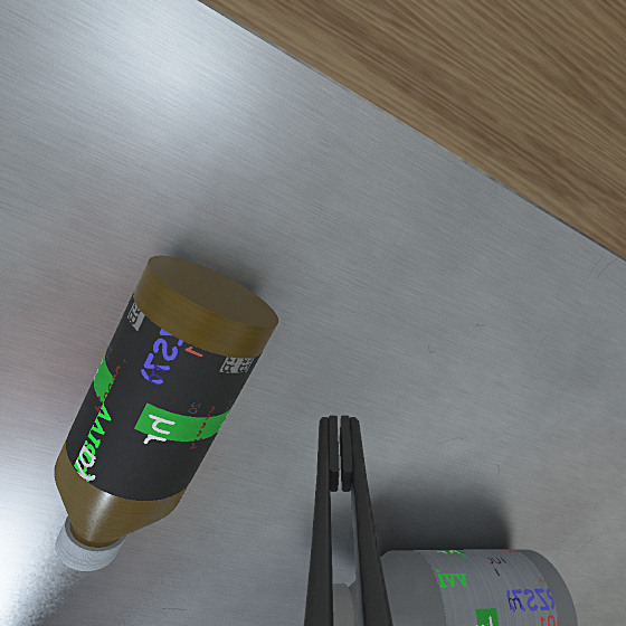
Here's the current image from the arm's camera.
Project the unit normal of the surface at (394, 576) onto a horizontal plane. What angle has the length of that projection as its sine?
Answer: ~87 degrees
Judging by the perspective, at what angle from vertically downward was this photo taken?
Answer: ~22 degrees
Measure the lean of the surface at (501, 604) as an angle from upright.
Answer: ~35 degrees
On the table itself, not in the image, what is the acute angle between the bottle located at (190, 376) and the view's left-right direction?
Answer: ~60 degrees
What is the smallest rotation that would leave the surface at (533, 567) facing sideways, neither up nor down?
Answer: ~1 degree
